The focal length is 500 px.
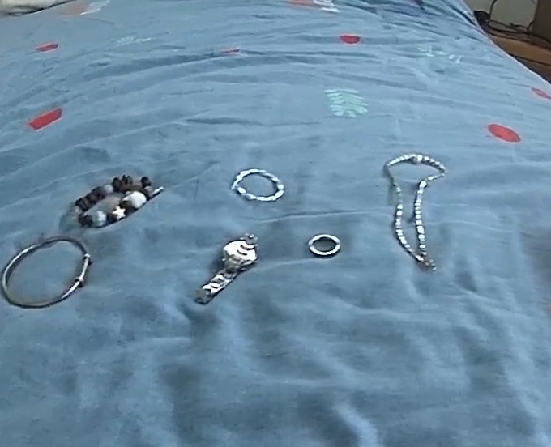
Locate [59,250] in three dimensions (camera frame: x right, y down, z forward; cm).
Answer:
(-15.8, 1.5, 34.3)

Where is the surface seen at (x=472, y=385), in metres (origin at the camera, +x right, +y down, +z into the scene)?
(0.115, 0.089, 0.260)

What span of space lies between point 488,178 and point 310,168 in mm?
180

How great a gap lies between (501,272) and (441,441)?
0.525 ft

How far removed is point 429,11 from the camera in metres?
1.246

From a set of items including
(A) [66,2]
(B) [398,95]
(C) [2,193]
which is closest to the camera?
(C) [2,193]

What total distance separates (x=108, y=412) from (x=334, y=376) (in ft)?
0.412

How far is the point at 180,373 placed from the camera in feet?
0.864

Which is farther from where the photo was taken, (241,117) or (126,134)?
(241,117)

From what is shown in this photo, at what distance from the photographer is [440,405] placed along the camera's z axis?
0.818ft

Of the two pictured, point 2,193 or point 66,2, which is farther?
point 66,2

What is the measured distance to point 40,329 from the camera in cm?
28.3

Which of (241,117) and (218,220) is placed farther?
(241,117)

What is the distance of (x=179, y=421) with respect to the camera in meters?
0.240

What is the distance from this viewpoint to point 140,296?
0.308 m

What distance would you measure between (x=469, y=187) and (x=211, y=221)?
24.2cm

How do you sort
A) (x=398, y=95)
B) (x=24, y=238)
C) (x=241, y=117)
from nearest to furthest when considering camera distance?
1. (x=24, y=238)
2. (x=241, y=117)
3. (x=398, y=95)

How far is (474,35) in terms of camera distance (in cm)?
113.6

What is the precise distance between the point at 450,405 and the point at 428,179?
0.243 meters

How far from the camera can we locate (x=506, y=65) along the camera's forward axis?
0.917 metres

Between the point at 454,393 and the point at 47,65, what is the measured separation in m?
0.733

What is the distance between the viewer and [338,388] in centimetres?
25.7

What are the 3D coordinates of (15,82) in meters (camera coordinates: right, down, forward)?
(-0.376, -0.229, 0.651)
